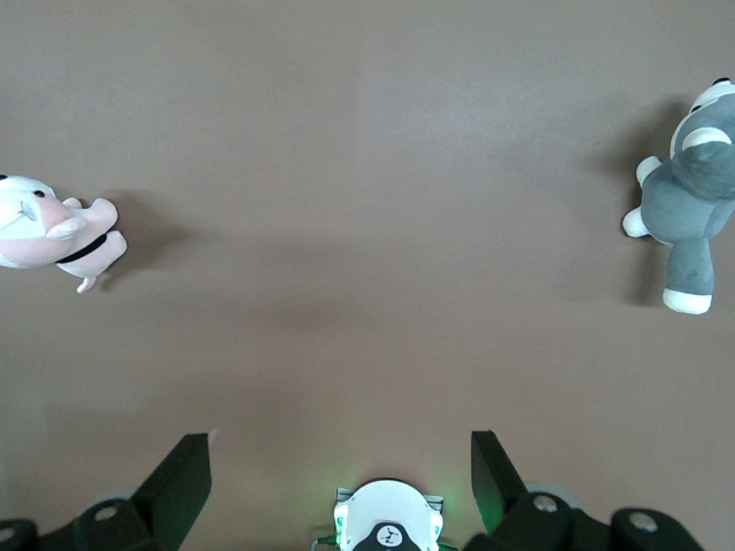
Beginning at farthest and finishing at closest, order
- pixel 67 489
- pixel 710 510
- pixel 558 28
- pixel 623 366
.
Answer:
1. pixel 67 489
2. pixel 710 510
3. pixel 623 366
4. pixel 558 28

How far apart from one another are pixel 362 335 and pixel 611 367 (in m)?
0.396

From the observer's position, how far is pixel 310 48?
0.613 meters

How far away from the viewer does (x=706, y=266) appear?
0.553 meters

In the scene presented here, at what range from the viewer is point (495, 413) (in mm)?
726

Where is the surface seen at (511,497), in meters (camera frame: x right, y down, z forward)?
(0.036, 0.056, 0.113)

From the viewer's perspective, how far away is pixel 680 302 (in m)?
0.566

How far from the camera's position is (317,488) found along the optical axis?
78.1 cm

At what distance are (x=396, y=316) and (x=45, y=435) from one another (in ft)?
2.195

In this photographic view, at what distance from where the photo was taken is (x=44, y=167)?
26.52 inches

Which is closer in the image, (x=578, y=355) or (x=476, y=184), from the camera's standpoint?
(x=476, y=184)

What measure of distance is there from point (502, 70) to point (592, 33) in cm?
12.4

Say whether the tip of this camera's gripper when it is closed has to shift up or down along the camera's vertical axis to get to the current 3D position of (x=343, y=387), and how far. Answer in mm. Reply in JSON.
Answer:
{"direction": "down", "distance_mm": 121}

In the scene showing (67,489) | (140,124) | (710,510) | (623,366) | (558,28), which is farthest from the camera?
(67,489)

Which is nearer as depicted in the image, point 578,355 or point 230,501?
point 578,355

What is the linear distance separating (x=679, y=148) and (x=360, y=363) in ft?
1.691

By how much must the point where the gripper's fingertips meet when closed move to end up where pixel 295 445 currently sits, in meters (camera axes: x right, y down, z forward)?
(-0.117, 0.231, 0.599)

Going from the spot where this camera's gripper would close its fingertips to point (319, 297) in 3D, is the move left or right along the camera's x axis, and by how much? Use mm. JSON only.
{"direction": "left", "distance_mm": 68}

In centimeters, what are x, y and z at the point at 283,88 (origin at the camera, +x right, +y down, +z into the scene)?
(-12.4, -26.7, 62.8)

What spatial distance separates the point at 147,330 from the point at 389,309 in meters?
0.401

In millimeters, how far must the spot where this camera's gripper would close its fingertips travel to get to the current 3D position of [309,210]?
533

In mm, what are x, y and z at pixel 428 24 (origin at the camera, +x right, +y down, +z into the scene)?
(79, -342, 597)

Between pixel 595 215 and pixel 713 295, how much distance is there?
220 millimetres

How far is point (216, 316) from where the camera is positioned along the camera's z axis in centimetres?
71.5

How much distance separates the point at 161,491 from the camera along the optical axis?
0.114 m

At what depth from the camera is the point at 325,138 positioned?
64.0cm
